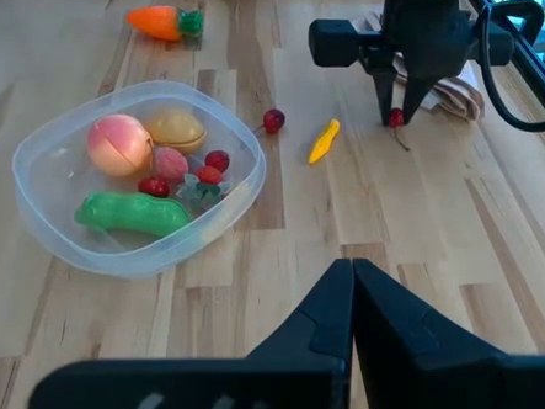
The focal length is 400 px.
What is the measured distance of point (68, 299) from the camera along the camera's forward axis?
303 mm

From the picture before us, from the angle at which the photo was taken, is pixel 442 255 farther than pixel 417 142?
No

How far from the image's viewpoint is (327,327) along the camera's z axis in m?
0.07

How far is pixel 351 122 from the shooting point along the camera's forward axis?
418mm

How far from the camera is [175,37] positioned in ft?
1.63

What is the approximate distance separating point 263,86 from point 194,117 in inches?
4.65

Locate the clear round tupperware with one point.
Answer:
[41,212]

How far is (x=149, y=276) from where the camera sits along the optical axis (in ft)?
1.02

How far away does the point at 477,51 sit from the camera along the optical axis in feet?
1.09

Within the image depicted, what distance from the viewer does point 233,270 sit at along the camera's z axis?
0.31 meters

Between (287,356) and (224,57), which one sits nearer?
(287,356)

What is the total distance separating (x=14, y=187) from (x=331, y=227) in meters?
0.27

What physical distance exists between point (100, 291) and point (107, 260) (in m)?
0.03

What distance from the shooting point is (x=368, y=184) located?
1.201 ft

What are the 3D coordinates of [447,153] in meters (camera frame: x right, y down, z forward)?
(0.177, -0.052, 0.389)

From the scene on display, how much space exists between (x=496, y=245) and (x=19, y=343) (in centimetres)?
36.5

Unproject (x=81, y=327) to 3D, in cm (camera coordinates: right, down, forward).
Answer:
(-13.0, 8.5, 29.1)

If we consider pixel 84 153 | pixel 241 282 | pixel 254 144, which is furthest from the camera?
pixel 84 153
